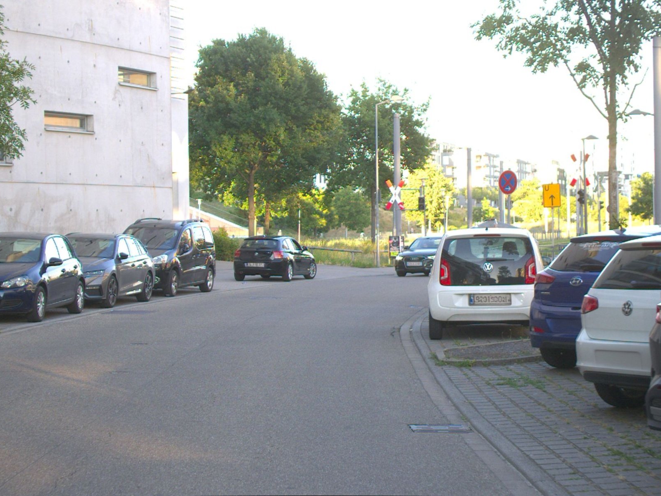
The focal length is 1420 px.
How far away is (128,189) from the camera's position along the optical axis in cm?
4120

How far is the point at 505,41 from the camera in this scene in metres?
17.4

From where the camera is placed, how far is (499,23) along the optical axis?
59.0 ft

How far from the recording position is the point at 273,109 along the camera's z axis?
65.1 m

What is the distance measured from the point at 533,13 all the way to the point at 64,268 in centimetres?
1008

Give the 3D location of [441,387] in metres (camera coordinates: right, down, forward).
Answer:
(1.11, 1.40, 14.27)

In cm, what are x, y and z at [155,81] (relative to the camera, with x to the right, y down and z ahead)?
(-536, -508, 4331)

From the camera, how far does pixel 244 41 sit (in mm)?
67962

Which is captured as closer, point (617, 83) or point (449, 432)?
point (449, 432)

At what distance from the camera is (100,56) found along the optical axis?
40.1 metres

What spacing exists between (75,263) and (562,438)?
15.1 metres

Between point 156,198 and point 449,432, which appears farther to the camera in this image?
point 156,198

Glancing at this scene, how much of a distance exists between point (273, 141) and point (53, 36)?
32.4m

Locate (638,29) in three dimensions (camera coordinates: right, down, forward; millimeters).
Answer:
(3609, -2543, 16636)

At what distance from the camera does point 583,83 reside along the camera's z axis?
17.6m

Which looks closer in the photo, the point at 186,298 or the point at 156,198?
the point at 186,298

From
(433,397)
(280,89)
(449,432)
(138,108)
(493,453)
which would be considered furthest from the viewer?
(280,89)

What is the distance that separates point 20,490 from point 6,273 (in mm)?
14974

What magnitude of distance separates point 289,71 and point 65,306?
4299 cm

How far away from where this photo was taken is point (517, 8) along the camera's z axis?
17.9 meters

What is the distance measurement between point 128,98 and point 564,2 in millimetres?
25274

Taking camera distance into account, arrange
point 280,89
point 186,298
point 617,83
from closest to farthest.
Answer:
point 617,83 < point 186,298 < point 280,89

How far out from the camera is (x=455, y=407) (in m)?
12.9
